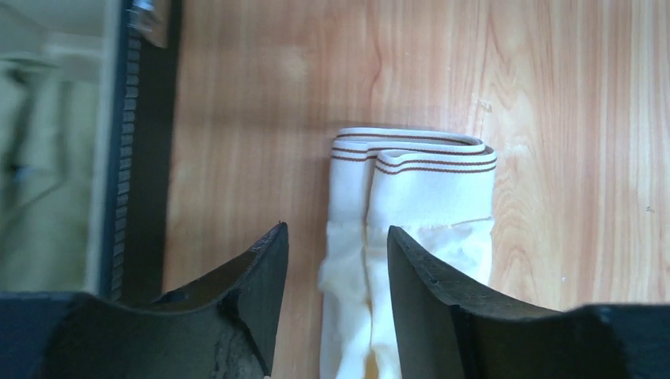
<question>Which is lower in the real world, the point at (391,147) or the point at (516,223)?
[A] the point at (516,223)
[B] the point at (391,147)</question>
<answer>[A] the point at (516,223)</answer>
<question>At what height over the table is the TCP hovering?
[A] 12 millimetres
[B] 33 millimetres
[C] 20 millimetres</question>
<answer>[B] 33 millimetres</answer>
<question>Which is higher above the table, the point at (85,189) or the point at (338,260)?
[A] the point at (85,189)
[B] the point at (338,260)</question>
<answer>[A] the point at (85,189)</answer>
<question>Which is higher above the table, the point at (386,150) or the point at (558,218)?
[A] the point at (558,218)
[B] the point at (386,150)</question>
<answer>[B] the point at (386,150)</answer>
